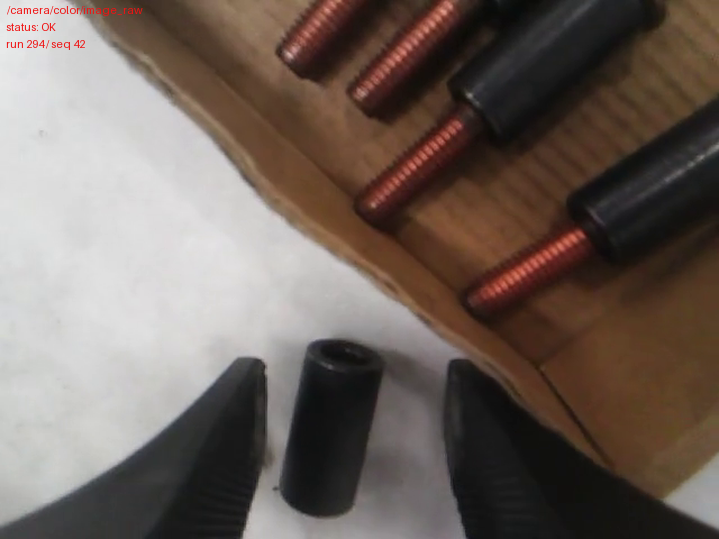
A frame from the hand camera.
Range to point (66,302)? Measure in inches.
about 5.4 inches
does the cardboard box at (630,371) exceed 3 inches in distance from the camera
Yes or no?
yes
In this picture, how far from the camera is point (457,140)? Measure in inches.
about 4.5 inches
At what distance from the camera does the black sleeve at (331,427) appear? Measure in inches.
about 4.8 inches
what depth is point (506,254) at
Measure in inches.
about 5.0 inches
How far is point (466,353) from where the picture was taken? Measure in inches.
about 4.0 inches
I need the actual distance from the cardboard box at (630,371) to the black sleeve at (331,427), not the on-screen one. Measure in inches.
about 2.4 inches
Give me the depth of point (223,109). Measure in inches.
about 4.1 inches
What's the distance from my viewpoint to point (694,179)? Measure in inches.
about 4.1 inches
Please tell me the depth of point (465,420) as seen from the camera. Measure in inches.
about 4.0 inches
